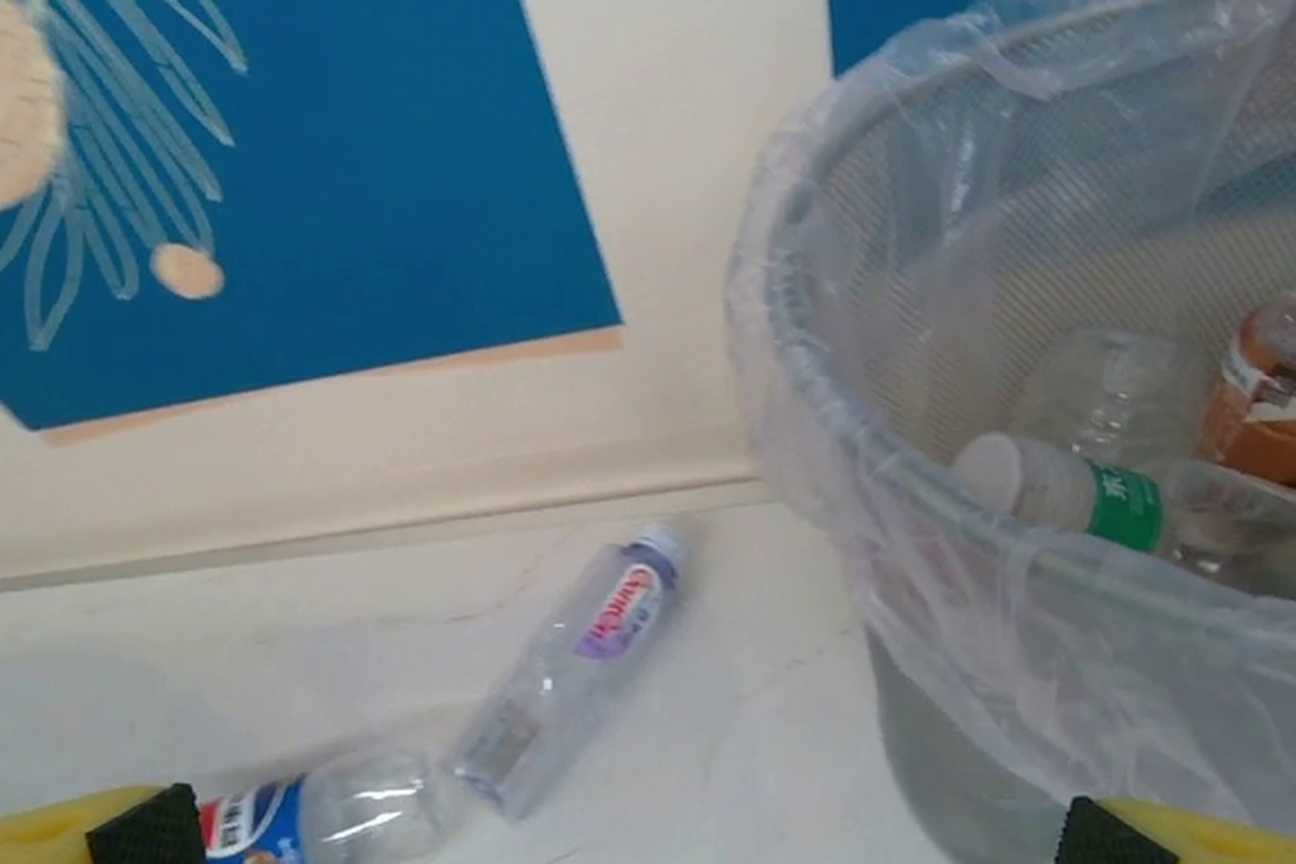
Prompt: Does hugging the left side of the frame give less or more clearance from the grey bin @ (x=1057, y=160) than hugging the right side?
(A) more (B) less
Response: (A) more

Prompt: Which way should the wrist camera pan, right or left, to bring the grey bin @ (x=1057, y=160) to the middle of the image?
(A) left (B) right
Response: (B) right

